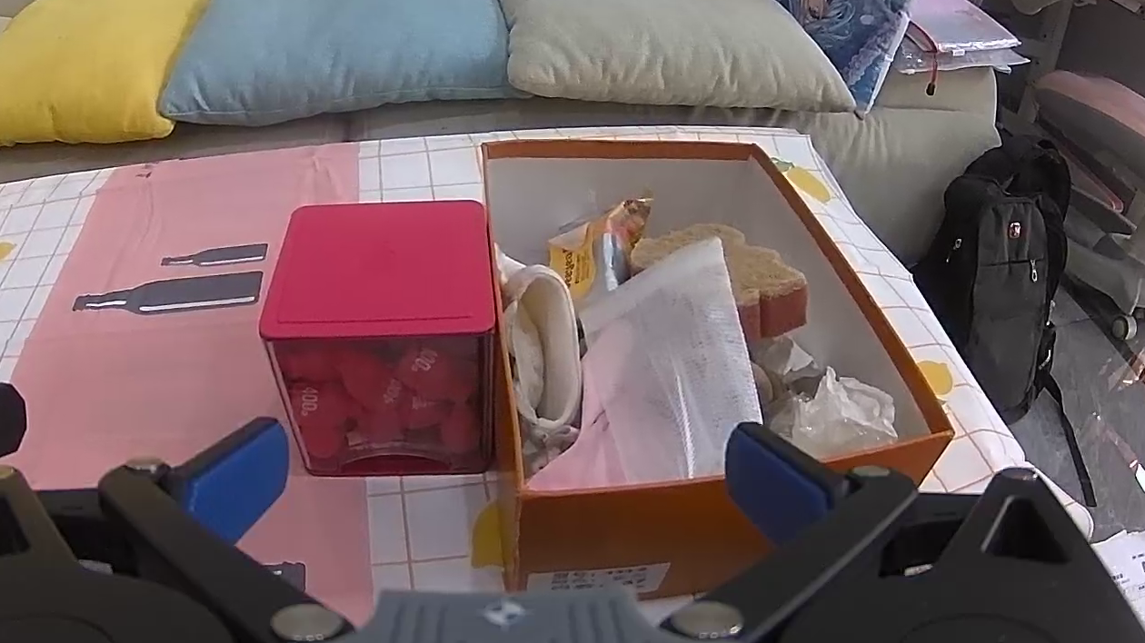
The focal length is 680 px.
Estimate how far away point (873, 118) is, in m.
0.870
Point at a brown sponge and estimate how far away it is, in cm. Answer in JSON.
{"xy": [770, 293], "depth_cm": 35.0}
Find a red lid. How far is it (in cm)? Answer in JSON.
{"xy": [375, 269], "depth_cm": 35.5}
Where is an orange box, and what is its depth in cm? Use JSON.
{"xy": [658, 539], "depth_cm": 27.4}
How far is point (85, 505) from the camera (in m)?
0.078
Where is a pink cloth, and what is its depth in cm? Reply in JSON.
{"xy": [113, 383], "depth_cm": 42.9}
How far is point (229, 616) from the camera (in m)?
0.056
